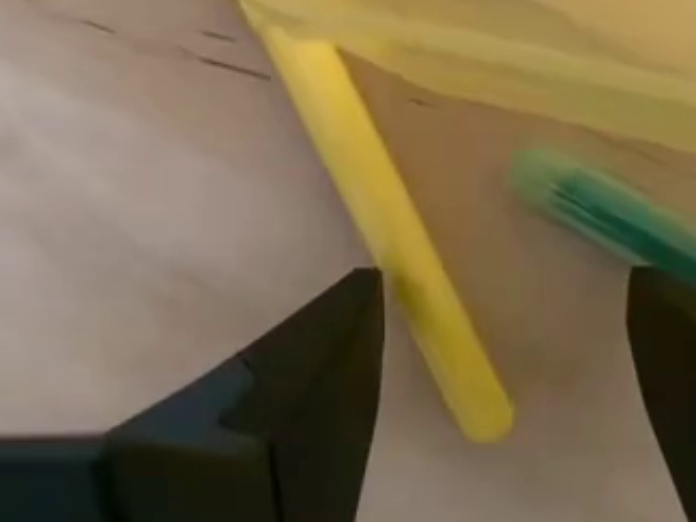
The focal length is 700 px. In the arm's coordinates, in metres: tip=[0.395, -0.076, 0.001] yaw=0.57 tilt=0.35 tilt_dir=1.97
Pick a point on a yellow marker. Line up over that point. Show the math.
Yellow marker: at (385, 245)
Spot straight below the gripper: (501, 291)
Offset right in the image ≈ -0.020 m
Offset up in the image ≈ 0.008 m
Image right, in the arm's axes = (cos(yaw), sin(yaw)) = (cos(0.57), sin(0.57)) = (0.842, 0.540)
Image up, in the arm's axes = (-sin(yaw), cos(yaw)) = (-0.540, 0.842)
Move = offset right · image right + offset up · image up = -0.020 · (0.842, 0.540) + 0.008 · (-0.540, 0.842) = (-0.021, -0.004) m
Goal = tip + move = (0.395, -0.076) + (-0.021, -0.004) = (0.374, -0.080) m
Distance to move = √((-0.021)² + (-0.004)²) = 0.021 m
Lined up before the move (within 0.02 m)? 0.021 ≥ 0.02, so no
